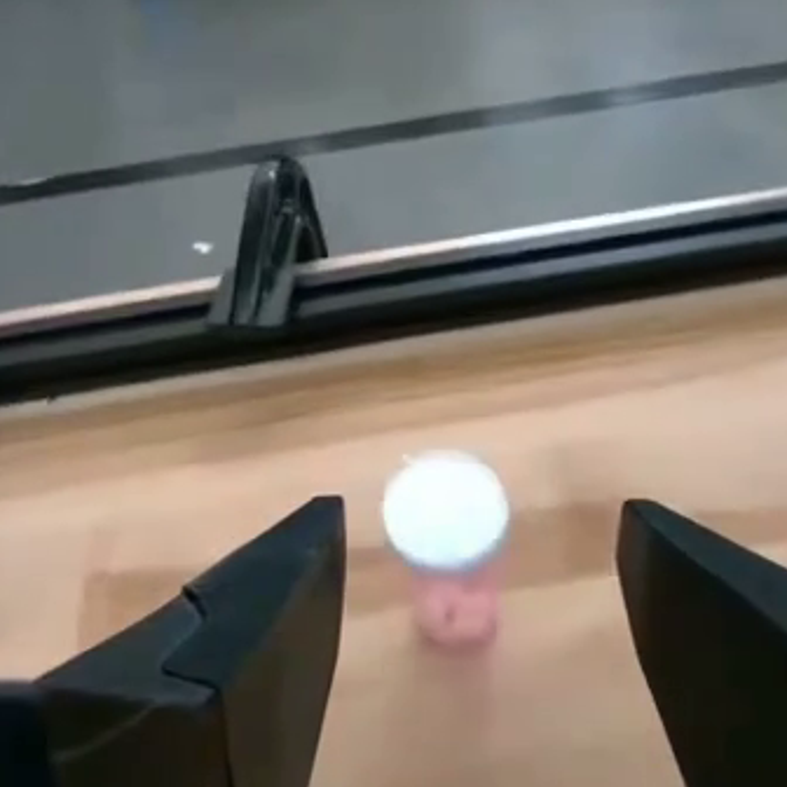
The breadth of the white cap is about 2.5 cm.
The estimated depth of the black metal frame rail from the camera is 26.2 cm.
